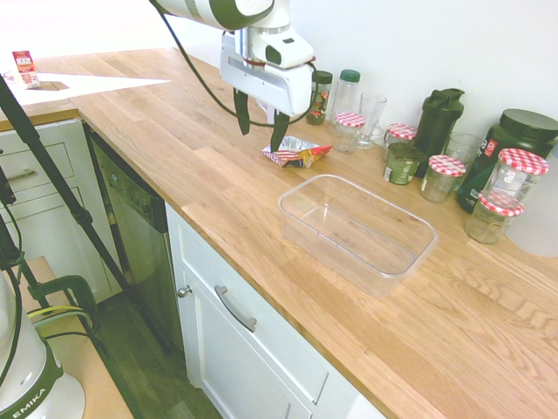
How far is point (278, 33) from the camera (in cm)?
51.1
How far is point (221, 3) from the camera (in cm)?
40.6
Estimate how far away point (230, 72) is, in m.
0.620
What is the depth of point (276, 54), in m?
0.503
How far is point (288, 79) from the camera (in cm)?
51.9
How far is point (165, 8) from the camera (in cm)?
47.5
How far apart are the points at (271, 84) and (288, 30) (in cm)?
8.2
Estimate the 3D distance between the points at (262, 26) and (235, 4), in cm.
9.4
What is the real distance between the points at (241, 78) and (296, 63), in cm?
13.7
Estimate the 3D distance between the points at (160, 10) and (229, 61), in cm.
14.7
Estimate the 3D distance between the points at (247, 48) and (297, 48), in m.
0.078
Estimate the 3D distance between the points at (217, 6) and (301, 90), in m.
0.174
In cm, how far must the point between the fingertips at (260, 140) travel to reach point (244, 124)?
4.6
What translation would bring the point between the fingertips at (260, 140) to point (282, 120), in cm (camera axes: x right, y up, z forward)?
4.3, 1.9, -8.2
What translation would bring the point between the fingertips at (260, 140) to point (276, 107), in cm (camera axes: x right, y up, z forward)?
3.4, 3.5, -10.3
